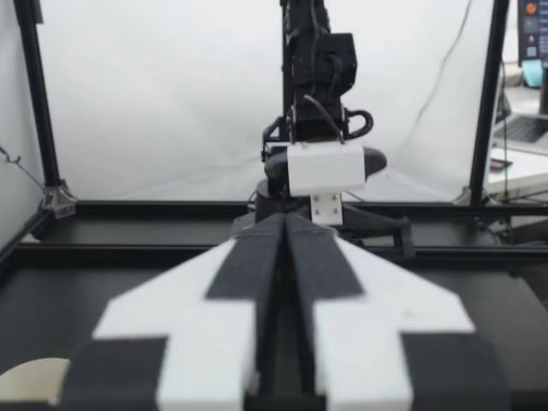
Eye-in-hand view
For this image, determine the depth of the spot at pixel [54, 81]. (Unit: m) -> 0.909 m
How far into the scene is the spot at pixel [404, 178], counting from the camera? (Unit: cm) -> 105.8 cm
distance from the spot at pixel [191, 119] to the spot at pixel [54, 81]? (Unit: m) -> 0.235 m
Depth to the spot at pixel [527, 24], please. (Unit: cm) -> 163.2 cm
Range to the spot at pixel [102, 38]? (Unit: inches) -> 35.5 in
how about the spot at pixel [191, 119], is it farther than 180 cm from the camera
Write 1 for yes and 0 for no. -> 0
